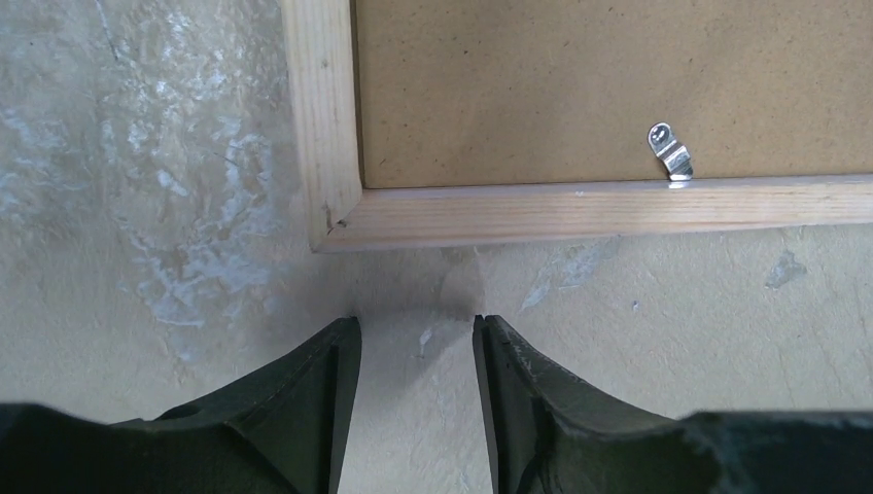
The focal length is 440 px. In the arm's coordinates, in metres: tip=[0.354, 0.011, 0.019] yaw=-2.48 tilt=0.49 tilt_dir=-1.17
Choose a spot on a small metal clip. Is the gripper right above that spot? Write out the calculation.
Small metal clip: at (671, 151)
Spot straight below the gripper: (418, 316)
Offset right in the image ≈ 0.079 m
Offset up in the image ≈ 0.056 m
Image right, in the arm's axes = (cos(yaw), sin(yaw)) = (cos(-2.48), sin(-2.48)) = (-0.789, -0.614)
Image up, in the arm's axes = (-sin(yaw), cos(yaw)) = (0.614, -0.789)
Move = offset right × image right + offset up × image up = 0.079 × (-0.789, -0.614) + 0.056 × (0.614, -0.789) = (-0.028, -0.093) m
Goal = tip + move = (0.354, 0.011) + (-0.028, -0.093) = (0.326, -0.082) m
Length of the move = √((-0.028)² + (-0.093)²) = 0.097 m
Lined up (within 0.02 m)? 0.097 ≥ 0.02, so no
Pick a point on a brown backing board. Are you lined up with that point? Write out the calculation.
Brown backing board: at (519, 90)
Spot straight below the gripper: (418, 316)
Offset right in the image ≈ 0.029 m
Offset up in the image ≈ 0.074 m
Image right, in the arm's axes = (cos(yaw), sin(yaw)) = (cos(-2.48), sin(-2.48)) = (-0.789, -0.614)
Image up, in the arm's axes = (-sin(yaw), cos(yaw)) = (0.614, -0.789)
Move = offset right × image right + offset up × image up = 0.029 × (-0.789, -0.614) + 0.074 × (0.614, -0.789) = (0.023, -0.076) m
Goal = tip + move = (0.354, 0.011) + (0.023, -0.076) = (0.377, -0.065) m
Length of the move = √(0.023² + (-0.076)²) = 0.079 m
Lined up (within 0.02 m)? 0.079 ≥ 0.02, so no
